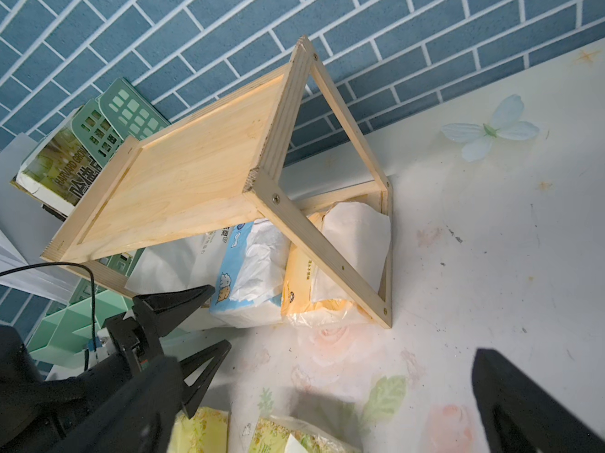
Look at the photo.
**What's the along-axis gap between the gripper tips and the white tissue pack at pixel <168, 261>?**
271 millimetres.

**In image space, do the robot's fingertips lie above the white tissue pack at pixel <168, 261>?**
No.

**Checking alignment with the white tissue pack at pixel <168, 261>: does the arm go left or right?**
Left.

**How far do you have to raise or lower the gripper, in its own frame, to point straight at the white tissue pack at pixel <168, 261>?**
Down: 183 millimetres.

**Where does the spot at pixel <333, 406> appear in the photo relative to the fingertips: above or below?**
Below.

